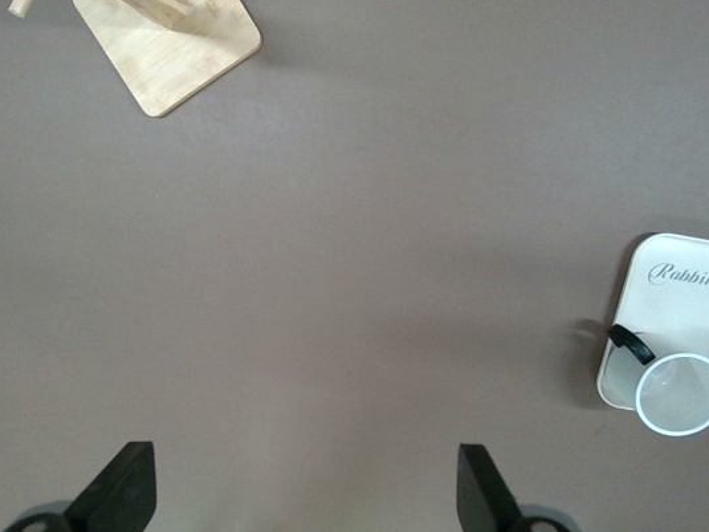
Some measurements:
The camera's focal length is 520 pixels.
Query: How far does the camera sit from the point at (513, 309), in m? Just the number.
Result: 0.631
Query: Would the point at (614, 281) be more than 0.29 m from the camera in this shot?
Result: Yes
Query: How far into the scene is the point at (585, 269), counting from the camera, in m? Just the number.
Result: 0.622
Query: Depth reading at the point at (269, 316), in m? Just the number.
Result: 0.638
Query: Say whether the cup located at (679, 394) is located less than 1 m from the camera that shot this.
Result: Yes
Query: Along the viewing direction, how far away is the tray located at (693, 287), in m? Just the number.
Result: 0.620
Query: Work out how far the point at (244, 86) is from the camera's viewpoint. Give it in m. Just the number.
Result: 0.590
